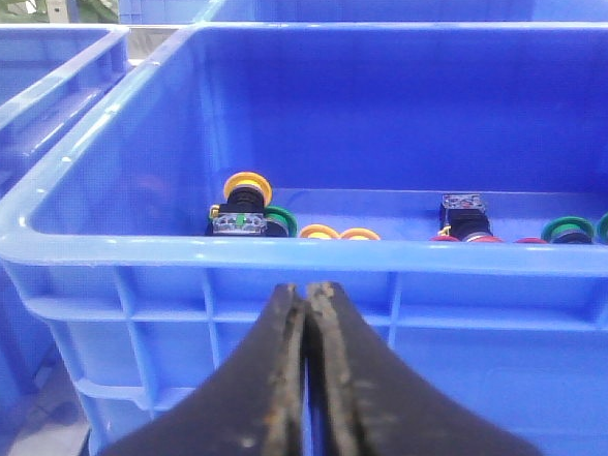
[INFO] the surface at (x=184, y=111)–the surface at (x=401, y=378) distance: 36 centimeters
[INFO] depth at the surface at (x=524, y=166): 49 centimeters
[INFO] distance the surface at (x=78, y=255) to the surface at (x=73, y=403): 17 centimeters
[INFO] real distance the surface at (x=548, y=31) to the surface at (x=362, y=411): 44 centimeters
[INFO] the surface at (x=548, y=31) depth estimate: 42 centimeters
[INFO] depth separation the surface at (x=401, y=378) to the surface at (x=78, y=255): 9 centimeters
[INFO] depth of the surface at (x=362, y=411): 7 centimeters
